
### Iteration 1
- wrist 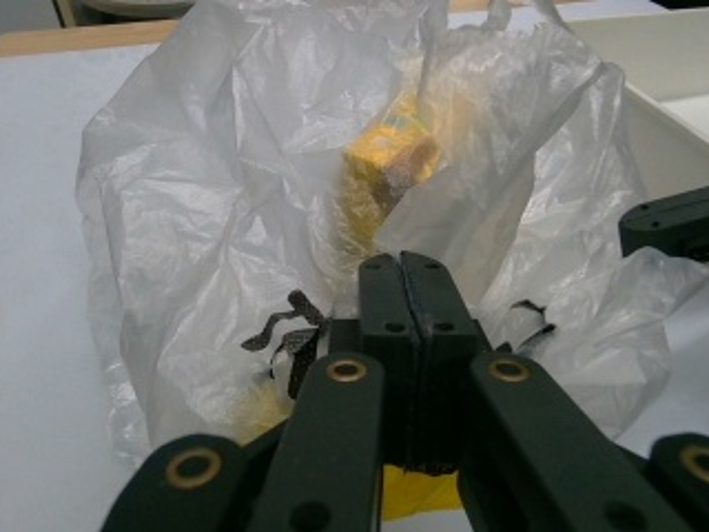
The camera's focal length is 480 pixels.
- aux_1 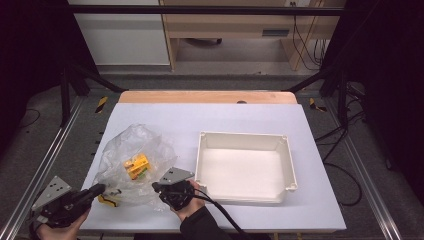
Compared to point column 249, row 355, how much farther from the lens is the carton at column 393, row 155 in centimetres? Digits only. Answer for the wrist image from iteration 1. 3.9
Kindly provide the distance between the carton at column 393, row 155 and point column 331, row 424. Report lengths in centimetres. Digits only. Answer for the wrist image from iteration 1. 12.2

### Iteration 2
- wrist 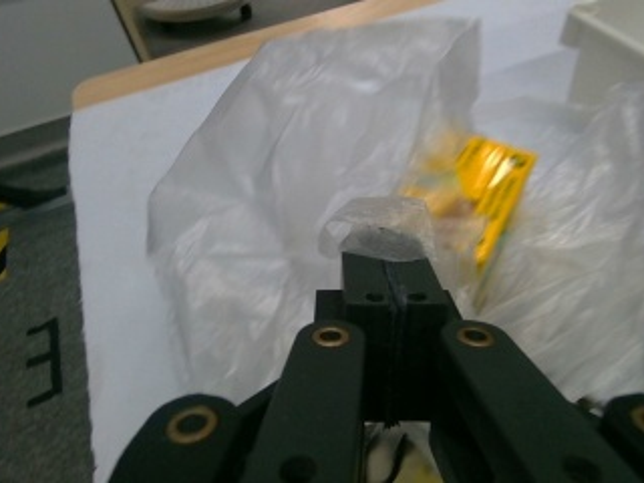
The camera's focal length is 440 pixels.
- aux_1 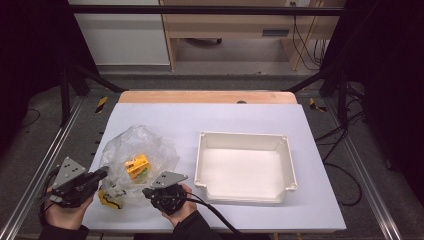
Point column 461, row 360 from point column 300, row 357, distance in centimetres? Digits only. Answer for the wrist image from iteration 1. 4.9
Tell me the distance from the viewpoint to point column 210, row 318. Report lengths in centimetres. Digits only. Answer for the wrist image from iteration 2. 17.3
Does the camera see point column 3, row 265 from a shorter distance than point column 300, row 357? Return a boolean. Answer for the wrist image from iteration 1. False
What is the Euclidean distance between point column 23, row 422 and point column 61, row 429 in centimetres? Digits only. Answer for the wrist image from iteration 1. 1.6
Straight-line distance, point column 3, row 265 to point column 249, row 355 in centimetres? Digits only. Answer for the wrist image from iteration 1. 20.2
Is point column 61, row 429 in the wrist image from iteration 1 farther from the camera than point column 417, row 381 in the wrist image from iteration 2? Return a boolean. True
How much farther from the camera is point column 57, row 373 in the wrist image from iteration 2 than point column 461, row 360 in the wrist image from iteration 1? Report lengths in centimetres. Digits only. 84.7
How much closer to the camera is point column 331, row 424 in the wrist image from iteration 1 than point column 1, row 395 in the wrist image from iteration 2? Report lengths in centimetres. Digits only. 84.9
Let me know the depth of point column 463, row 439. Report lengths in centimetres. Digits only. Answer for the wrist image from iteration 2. 6.7
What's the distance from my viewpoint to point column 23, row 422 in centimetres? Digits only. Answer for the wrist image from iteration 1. 19.8
